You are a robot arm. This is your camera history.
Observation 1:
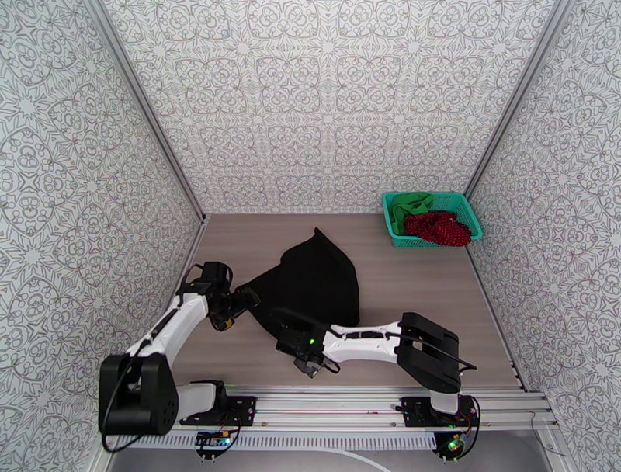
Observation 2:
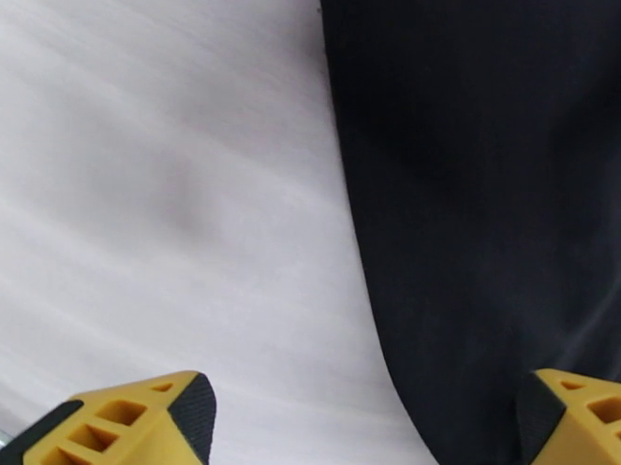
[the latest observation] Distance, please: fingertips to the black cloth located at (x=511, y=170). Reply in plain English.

Measured from the fingertips, the black cloth located at (x=511, y=170) is 11.3cm away.

